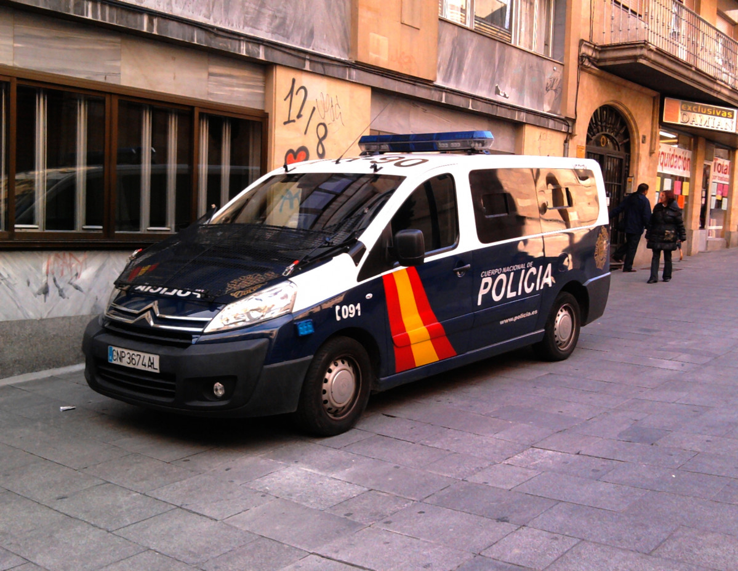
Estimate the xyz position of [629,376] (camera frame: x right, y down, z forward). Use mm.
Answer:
(2453, 850, 7516)

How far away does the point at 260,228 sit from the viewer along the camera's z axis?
6086 mm

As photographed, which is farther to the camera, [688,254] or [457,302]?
[688,254]

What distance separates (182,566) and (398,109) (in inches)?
375

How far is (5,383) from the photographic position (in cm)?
693

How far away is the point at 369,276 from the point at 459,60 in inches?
342

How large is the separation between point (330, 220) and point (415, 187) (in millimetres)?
729

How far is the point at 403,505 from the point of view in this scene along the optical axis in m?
4.30

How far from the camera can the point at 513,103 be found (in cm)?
1490

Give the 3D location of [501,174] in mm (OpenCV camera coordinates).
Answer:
(1177, -985, 7113)

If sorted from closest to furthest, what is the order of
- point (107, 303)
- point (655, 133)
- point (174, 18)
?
point (107, 303) < point (174, 18) < point (655, 133)

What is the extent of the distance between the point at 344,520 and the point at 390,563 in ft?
1.75

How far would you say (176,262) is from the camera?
18.6ft

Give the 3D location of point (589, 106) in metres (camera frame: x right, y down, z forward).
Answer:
(4.67, -3.79, 16.94)

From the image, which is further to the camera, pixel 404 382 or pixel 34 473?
pixel 404 382

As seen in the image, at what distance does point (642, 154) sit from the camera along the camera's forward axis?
62.6ft

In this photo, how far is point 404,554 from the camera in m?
3.69

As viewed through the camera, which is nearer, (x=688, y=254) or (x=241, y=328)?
(x=241, y=328)

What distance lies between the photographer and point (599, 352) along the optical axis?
28.5 feet

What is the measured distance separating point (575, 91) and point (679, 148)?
6.81 m

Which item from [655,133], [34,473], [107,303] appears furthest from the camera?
[655,133]

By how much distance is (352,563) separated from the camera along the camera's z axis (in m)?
3.60

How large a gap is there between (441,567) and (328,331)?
6.75 ft
